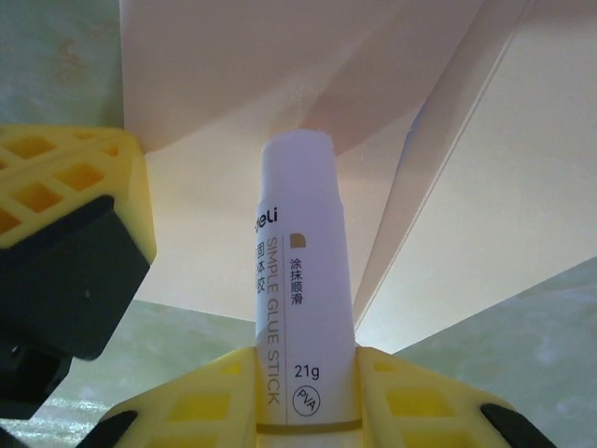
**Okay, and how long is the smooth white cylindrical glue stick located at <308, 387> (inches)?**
3 in

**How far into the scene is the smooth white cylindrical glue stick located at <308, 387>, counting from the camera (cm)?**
8 cm

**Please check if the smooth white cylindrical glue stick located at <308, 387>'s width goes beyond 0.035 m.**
no

